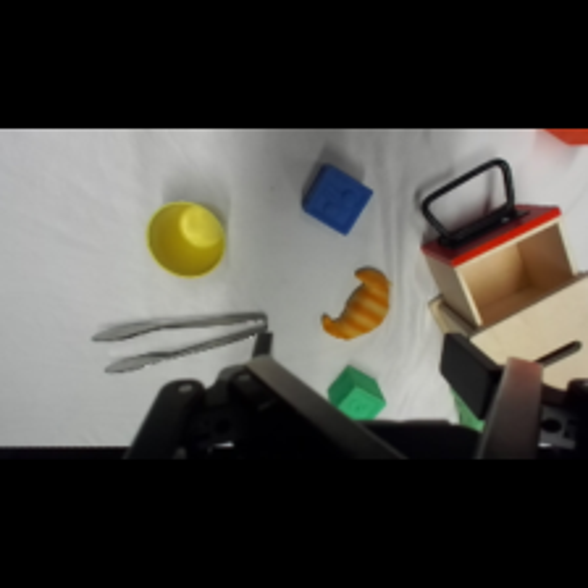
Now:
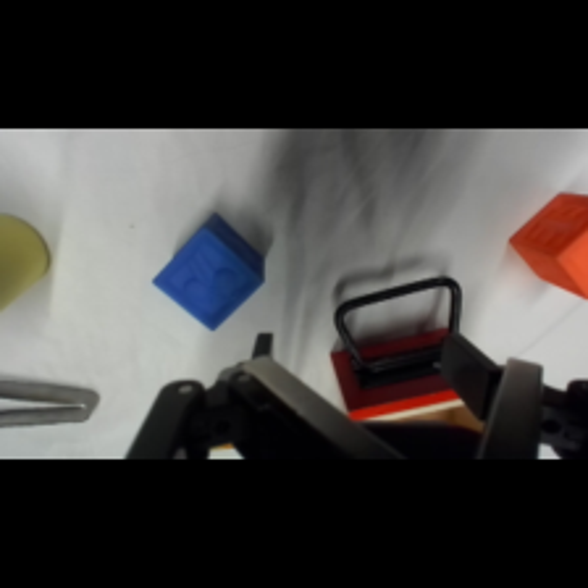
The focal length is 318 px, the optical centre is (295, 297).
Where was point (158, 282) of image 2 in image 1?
[308, 209]
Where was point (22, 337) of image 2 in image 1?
[214, 284]
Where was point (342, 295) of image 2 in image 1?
[421, 196]
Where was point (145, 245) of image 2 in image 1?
[283, 198]
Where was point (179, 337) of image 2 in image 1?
[313, 259]
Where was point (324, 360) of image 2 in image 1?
[416, 253]
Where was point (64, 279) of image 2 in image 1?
[236, 236]
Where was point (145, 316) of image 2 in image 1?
[289, 249]
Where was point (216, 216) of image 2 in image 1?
[327, 164]
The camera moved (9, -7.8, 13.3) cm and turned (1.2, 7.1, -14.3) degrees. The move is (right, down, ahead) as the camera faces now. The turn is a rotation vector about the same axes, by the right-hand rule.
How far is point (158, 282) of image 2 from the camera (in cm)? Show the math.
In image 1: (308, 209)
Lens distortion: small
Without the rotation = (308, 209) rotated by (-1.2, -7.1, 14.3) degrees = (289, 217)
Parallax in x = 289 - 158 = 131 px
Pixels from centre = 289 - 295 = -6 px
Depth = (focal length * move right - pixels from centre * move ahead) / parallax = (318 * 9 - (-6) * 13.3) / 131 = (2862 - (-79.8)) / 131 = 2941.8 / 131 = 22.5 cm
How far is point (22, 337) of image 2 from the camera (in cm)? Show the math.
In image 1: (214, 284)
Lens distortion: small
Without the rotation = (214, 284) rotated by (-1.2, -7.1, 14.3) degrees = (176, 265)
Parallax in x = 176 - 22 = 154 px
Pixels from centre = 176 - 295 = -119 px
Depth = (focal length * move right - pixels from centre * move ahead) / parallax = (318 * 9 - (-119) * 13.3) / 154 = (2862 - (-1582.7)) / 154 = 4444.7 / 154 = 28.9 cm
